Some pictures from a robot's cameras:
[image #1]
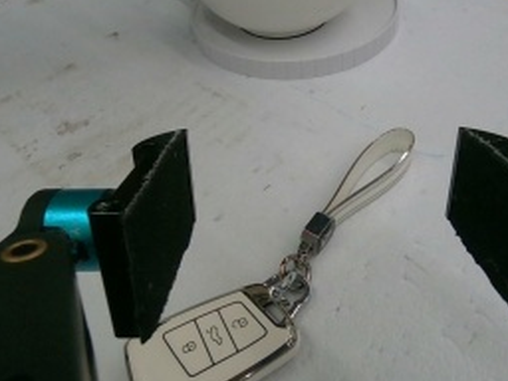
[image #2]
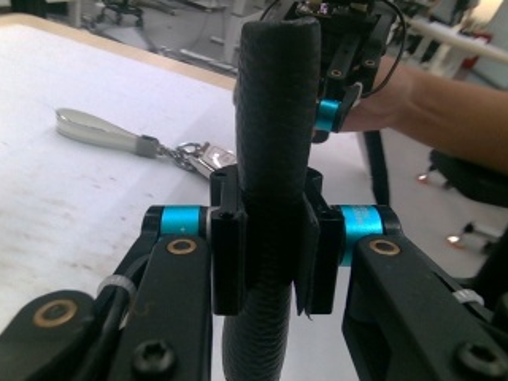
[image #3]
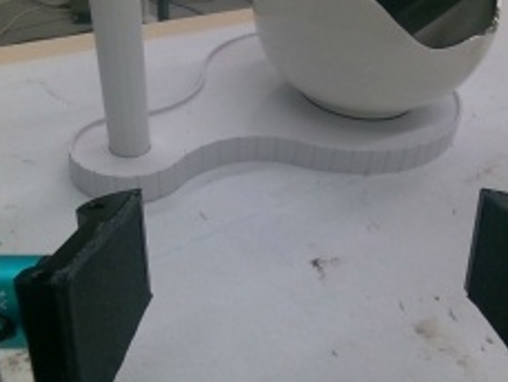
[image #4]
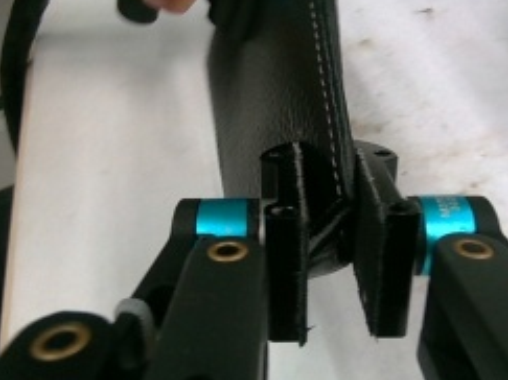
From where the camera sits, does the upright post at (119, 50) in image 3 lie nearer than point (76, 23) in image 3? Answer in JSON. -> {"estimate": true}
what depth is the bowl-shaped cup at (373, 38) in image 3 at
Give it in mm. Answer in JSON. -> {"estimate_mm": 224}
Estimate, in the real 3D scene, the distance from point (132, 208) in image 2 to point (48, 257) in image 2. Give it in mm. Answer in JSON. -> {"estimate_mm": 64}
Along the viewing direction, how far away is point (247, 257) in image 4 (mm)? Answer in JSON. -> {"estimate_mm": 73}
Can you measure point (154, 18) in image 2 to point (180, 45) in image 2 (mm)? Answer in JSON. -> {"estimate_mm": 777}
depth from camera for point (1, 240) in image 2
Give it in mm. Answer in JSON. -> {"estimate_mm": 185}
